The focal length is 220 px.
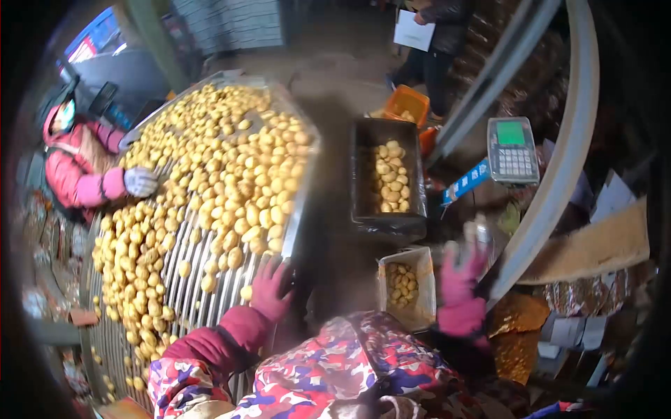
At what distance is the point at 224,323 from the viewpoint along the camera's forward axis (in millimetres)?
346

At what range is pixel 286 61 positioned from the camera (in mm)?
1758

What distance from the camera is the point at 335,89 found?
204.3cm

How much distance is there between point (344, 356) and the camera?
0.793 ft

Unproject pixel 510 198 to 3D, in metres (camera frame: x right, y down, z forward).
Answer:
(1.328, -0.085, 1.240)

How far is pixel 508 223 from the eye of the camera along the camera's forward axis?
1242 mm

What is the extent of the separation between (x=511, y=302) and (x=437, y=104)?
66.88 inches

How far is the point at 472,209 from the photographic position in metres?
1.525

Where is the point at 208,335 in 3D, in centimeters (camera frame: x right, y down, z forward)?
(-24.2, 23.7, 29.8)

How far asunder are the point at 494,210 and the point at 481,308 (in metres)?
1.450

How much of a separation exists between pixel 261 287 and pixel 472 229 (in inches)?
17.48

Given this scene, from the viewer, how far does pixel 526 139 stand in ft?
1.282

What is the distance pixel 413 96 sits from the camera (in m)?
1.118

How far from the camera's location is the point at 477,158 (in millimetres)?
1283

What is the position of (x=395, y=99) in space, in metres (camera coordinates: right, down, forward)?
(0.376, -0.702, 1.198)
